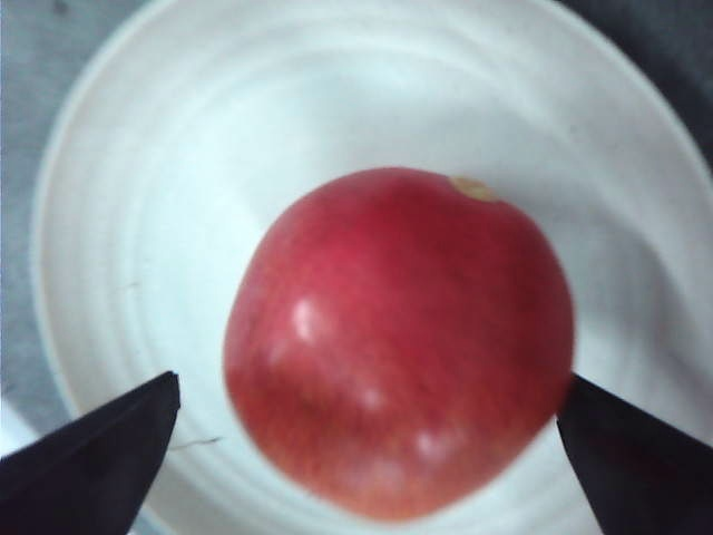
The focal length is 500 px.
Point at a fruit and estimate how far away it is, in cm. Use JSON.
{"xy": [399, 334], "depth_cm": 9.0}
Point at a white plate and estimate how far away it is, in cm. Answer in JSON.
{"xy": [216, 108], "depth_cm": 15.8}
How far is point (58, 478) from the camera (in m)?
0.08
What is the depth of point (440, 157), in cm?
14.5
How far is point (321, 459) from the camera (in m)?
0.10
